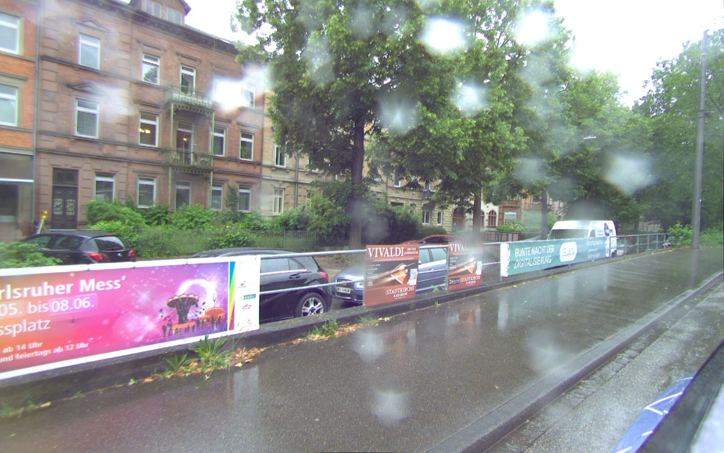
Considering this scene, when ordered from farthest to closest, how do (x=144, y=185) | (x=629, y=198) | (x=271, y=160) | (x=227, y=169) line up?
(x=629, y=198) > (x=271, y=160) > (x=227, y=169) > (x=144, y=185)

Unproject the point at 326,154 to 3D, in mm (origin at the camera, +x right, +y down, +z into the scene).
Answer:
(-1366, -2877, 16541)

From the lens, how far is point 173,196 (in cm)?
2353

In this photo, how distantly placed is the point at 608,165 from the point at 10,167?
128ft

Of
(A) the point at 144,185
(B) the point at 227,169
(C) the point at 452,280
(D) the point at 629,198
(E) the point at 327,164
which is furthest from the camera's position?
(D) the point at 629,198

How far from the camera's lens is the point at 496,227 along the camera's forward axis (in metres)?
51.8

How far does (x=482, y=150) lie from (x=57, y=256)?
1350 cm

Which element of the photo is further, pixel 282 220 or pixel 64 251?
pixel 282 220

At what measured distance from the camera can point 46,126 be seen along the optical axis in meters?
19.2

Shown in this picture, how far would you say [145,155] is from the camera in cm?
2236

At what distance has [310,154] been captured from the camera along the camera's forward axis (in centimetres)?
1883

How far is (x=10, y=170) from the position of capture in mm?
16945

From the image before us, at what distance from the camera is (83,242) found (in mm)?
10108

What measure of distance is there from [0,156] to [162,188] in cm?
731

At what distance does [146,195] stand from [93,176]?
3.15 meters

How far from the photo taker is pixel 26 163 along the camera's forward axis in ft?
58.8

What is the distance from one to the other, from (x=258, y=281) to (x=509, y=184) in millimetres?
31343

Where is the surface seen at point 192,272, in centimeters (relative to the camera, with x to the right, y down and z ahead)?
(-163, 48, 371)

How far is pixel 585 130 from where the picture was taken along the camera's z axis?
91.7ft

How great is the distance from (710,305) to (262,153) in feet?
82.8

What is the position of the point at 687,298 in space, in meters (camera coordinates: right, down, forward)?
(6.26, 1.40, 7.10)

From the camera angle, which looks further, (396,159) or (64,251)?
(396,159)

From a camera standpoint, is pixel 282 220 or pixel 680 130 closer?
pixel 282 220
